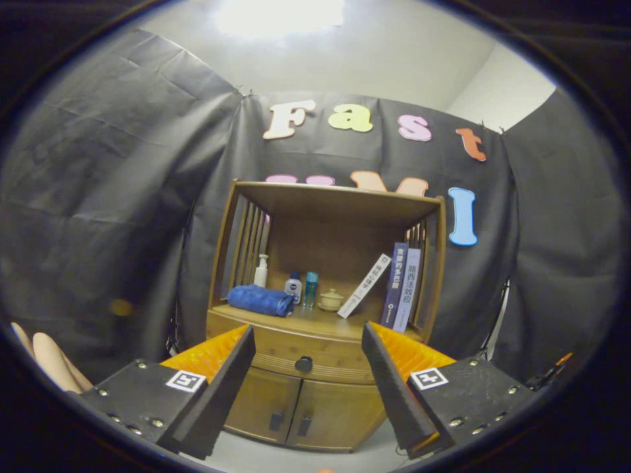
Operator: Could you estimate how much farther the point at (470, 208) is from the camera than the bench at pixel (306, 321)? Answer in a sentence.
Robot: Along the optical axis, the point at (470, 208) is offset behind the bench at pixel (306, 321) by 11.0 inches.
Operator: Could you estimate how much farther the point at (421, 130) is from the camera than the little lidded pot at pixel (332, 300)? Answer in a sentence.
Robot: Along the optical axis, the point at (421, 130) is offset behind the little lidded pot at pixel (332, 300) by 12.4 inches.
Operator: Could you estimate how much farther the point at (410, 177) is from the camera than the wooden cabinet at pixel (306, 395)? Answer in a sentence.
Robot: Along the optical axis, the point at (410, 177) is offset behind the wooden cabinet at pixel (306, 395) by 19.3 inches.
